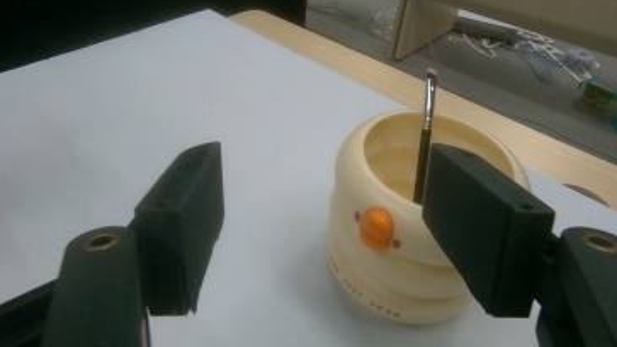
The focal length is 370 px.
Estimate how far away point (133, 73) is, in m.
0.442
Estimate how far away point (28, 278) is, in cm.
24.4
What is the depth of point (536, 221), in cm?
6.7
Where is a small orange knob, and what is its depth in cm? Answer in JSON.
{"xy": [376, 220], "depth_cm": 17.4}
